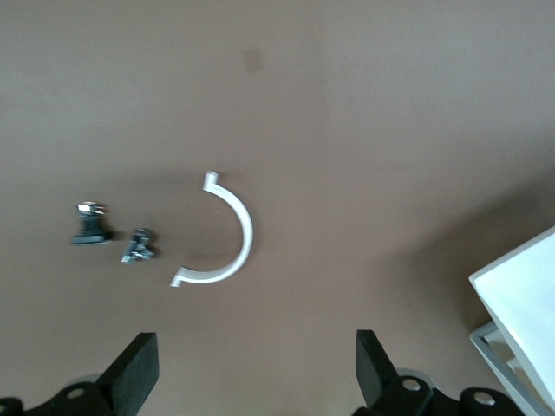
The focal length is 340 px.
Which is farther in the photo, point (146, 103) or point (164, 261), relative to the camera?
point (164, 261)

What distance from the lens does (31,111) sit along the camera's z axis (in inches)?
18.97

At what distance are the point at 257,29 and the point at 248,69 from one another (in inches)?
2.07

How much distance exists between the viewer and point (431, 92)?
466mm

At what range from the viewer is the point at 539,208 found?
1.673ft

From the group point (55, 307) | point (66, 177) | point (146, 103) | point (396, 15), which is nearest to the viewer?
point (396, 15)

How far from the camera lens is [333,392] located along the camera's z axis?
24.26 inches

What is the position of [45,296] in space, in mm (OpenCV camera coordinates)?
(-400, 145, 568)

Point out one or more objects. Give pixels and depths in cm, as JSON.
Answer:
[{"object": "white curved clip", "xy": [248, 232], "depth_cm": 52.0}]

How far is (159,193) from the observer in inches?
20.22

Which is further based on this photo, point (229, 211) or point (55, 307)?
point (55, 307)

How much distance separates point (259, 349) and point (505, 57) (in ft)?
1.917

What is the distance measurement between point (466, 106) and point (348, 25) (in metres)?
0.201

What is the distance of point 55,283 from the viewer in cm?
56.1

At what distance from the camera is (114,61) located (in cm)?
46.1

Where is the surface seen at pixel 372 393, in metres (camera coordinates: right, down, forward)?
(0.034, 0.068, 0.124)

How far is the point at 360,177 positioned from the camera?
1.646 feet

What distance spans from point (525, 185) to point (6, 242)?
81.9 cm
